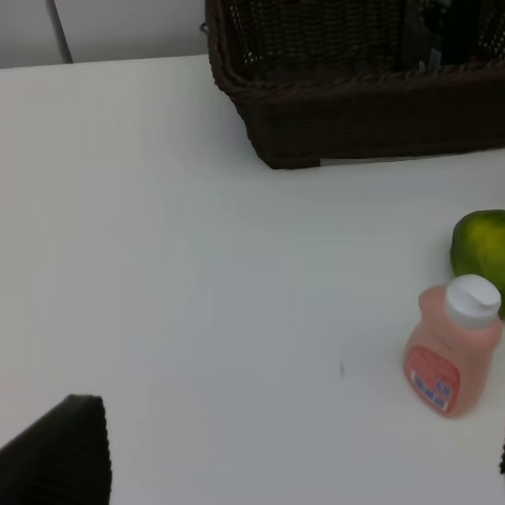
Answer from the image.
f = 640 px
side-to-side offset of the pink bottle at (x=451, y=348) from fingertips I'd say 88 millimeters right.
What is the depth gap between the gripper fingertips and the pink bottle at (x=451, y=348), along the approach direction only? 202 millimeters.
